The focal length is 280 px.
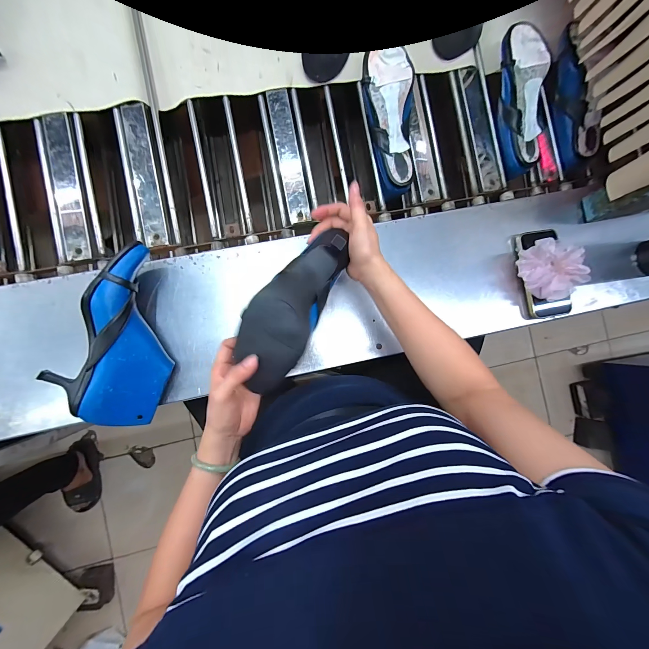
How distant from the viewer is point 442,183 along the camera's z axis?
588 millimetres

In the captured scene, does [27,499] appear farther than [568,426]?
No

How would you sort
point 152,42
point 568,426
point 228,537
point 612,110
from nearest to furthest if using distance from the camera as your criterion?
point 228,537 < point 612,110 < point 152,42 < point 568,426

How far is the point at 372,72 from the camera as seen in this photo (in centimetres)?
49.5

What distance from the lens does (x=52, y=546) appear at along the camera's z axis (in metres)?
1.111

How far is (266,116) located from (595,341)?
5.804 feet

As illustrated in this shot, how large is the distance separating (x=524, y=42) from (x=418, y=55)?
0.190 meters

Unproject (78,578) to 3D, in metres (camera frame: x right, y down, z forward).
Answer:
(-0.932, 0.963, 1.076)

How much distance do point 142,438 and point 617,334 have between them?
224.8cm

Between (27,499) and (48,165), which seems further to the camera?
(27,499)

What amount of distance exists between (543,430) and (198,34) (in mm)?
843

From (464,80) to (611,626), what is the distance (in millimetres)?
803

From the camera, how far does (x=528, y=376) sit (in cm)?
138.2

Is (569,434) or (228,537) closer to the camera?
(228,537)

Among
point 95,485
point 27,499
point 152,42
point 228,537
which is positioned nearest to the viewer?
point 228,537

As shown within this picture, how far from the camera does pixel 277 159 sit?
0.555 metres

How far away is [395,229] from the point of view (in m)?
0.528

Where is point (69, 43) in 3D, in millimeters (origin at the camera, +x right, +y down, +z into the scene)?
(-464, -512, 518)

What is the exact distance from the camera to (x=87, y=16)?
52.3cm

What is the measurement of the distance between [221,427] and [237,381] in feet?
0.191

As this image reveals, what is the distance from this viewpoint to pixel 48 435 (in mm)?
663

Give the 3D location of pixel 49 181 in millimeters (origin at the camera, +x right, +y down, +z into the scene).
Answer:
(-486, -253, 503)

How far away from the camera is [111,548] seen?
3.753 feet
